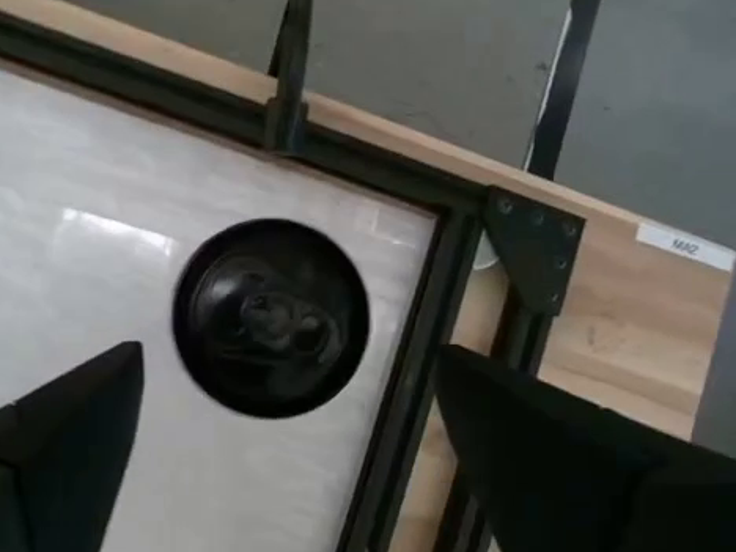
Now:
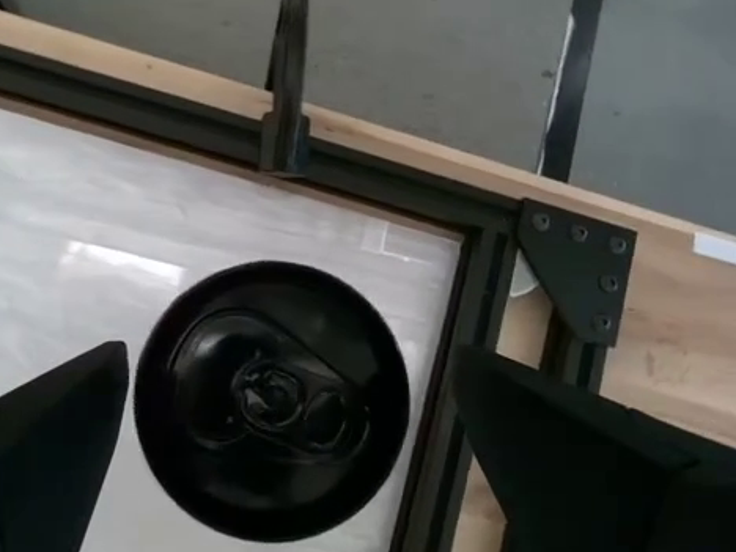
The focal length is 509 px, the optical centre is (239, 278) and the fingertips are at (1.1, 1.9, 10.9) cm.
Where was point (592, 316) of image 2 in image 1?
[541, 290]
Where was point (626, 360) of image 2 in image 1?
[571, 331]
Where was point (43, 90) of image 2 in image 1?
[72, 67]
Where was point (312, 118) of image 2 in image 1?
[310, 105]
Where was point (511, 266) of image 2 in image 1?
[476, 243]
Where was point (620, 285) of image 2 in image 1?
[567, 264]
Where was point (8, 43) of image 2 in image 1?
[46, 24]
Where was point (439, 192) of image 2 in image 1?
[418, 176]
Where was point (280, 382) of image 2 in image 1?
[277, 306]
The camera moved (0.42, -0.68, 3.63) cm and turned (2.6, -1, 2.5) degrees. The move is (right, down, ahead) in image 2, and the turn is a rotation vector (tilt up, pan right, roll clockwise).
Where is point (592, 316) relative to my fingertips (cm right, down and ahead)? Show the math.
Match in image 1: (541, 290)
Lens distortion: small
Corrected for the turn = (541, 290) rotated by (-2.6, 1, -2.5) degrees = (554, 300)
Disparity in x = 554 - 592 = -38 px
Pixels from centre = 554 - 239 = 315 px
Depth = (focal length * move right - pixels from centre * move ahead) / disparity = (509 * 0.42 - 315 * 3.63) / (-38) = (213.78 - 1143.45) / (-38) = -929.67 / (-38) = 24.5 cm
Right of the camera: about 17.2 cm
Down from the camera: about 1.9 cm
Offset = (right, down, depth) - fingertips = (17.2, 1.9, 24.5) - (1.1, 1.9, 10.9) = (16.1, 0.0, 13.6) cm
Between the fingers? no
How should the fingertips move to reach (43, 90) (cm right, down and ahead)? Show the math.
Match in image 1: (72, 67)
Lens distortion: small
Corrected for the turn = (72, 67) rotated by (-2.6, 1, -2.5) degrees = (76, 102)
Disparity in x = 76 - 43 = 33 px
Pixels from centre = 76 - 239 = -163 px
Depth = (focal length * move right - pixels from centre * move ahead) / disparity = (509 * 0.42 - (-163) * 3.63) / 33 = (213.78 - (-591.69)) / 33 = 805.47 / 33 = 24.4 cm
Right of the camera = (x - centre x) * depth / focal length = (43 - 239) * 24.4 / 509 = -9.4 cm
Down from the camera = (y - centre y) * depth / focal length = (90 - 278) * 24.4 / 509 = -9.0 cm
Offset = (right, down, depth) - fingertips = (-9.4, -9.0, 24.4) - (1.1, 1.9, 10.9) = (-10.5, -10.9, 13.5) cm
Between the fingers? no
